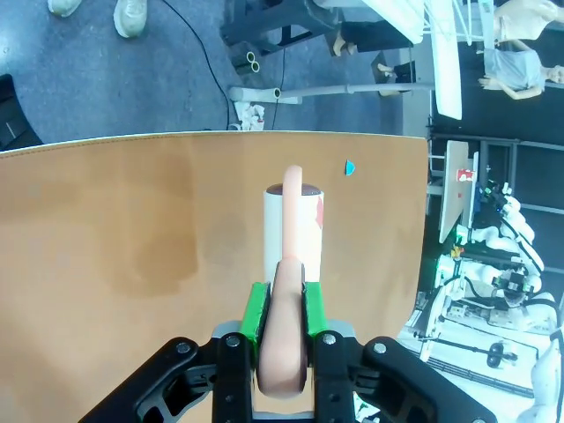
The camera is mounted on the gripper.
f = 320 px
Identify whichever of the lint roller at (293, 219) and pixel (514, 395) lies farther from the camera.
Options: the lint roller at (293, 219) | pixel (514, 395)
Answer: pixel (514, 395)
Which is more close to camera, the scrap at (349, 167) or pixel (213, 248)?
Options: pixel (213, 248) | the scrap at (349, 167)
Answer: pixel (213, 248)
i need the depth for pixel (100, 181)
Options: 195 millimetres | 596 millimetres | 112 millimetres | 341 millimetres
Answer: 195 millimetres
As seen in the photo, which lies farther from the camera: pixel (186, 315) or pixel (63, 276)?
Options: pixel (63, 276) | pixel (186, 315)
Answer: pixel (186, 315)
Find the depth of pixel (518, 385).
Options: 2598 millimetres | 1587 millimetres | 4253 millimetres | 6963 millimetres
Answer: 2598 millimetres
